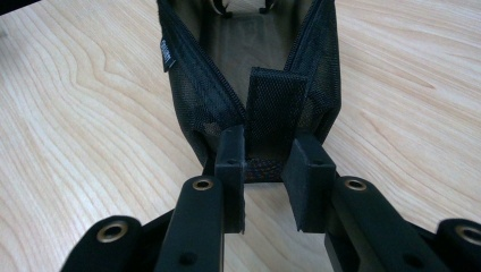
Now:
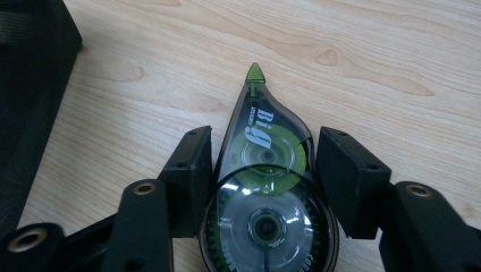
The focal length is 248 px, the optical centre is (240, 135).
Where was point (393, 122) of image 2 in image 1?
out of view
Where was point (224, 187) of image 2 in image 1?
out of view
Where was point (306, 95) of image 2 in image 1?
out of view
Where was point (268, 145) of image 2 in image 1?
out of view
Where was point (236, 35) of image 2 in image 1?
out of view
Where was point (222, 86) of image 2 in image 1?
out of view
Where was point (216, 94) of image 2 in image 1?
out of view
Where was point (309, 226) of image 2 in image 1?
out of view
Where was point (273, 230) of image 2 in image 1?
out of view
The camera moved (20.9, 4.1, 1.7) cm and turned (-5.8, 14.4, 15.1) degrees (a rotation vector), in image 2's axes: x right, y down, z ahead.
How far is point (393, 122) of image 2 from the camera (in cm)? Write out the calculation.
In image 1: out of view, so can't triangulate
Estimated depth ~ 12.2 cm
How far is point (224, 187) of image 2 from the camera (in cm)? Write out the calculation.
In image 1: out of view, so can't triangulate
Estimated depth ~ 8.2 cm
